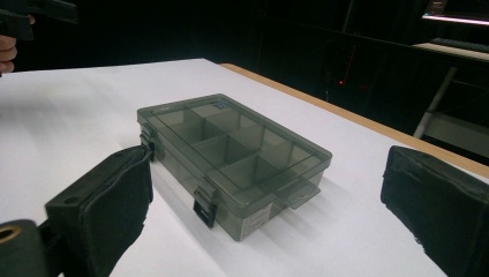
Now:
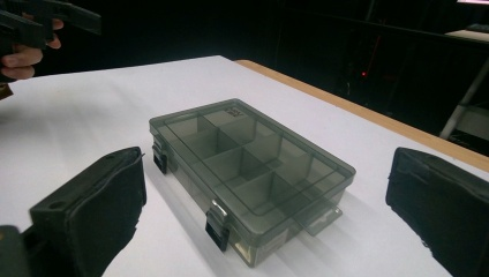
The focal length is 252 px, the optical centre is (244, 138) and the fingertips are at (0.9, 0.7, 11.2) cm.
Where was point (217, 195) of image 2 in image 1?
[205, 173]
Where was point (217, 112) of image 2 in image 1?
[203, 105]
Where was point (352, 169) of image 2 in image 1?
[329, 153]
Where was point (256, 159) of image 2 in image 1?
[241, 145]
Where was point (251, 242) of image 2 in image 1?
[237, 213]
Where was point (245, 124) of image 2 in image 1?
[229, 115]
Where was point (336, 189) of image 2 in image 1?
[314, 170]
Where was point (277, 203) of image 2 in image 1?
[261, 181]
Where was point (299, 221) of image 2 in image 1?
[281, 196]
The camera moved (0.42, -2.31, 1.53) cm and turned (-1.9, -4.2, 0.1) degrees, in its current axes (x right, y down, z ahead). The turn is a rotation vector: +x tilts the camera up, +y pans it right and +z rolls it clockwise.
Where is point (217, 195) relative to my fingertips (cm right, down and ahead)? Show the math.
In image 1: (205, 173)
Lens distortion: small
With the camera's turn undone = (205, 173) rotated by (1.9, 4.2, -0.1) degrees = (224, 164)
Shift in y = 164 − 195 = -31 px
Pixels from centre = 164 − 138 = 26 px
Depth = (focal length × move down − pixels from centre × move ahead) / shift = (252 × (-2.31) − 26 × 1.53) / (-31) = (-582.12 − 39.78) / (-31) = -621.9 / (-31) = 20.1 cm
Right of the camera = (x − centre x) × depth / focal length = (217 − 244) × 20.1 / 252 = -2.2 cm
Down from the camera = (y − centre y) × depth / focal length = (195 − 138) × 20.1 / 252 = 4.5 cm
Offset = (right, down, depth) − fingertips = (-2.2, 4.5, 20.1) − (0.9, 0.7, 11.2) = (-3.1, 3.8, 8.9) cm
Is that point where the fingertips would close? no
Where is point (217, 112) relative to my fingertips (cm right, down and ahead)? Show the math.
In image 1: (203, 105)
Lens distortion: small
With the camera's turn undone = (203, 105) rotated by (1.9, 4.2, -0.1) degrees = (222, 97)
Shift in y = 97 − 112 = -15 px
Pixels from centre = 97 − 138 = -41 px
Depth = (focal length × move down − pixels from centre × move ahead) / shift = (252 × (-2.31) − (-41) × 1.53) / (-15) = (-582.12 − (-62.73)) / (-15) = -519.39 / (-15) = 34.6 cm
Right of the camera = (x − centre x) × depth / focal length = (217 − 244) × 34.6 / 252 = -3.7 cm
Down from the camera = (y − centre y) × depth / focal length = (112 − 138) × 34.6 / 252 = -3.6 cm
Offset = (right, down, depth) − fingertips = (-3.7, -3.6, 34.6) − (0.9, 0.7, 11.2) = (-4.6, -4.3, 23.4) cm
Is that point where the fingertips would close? no
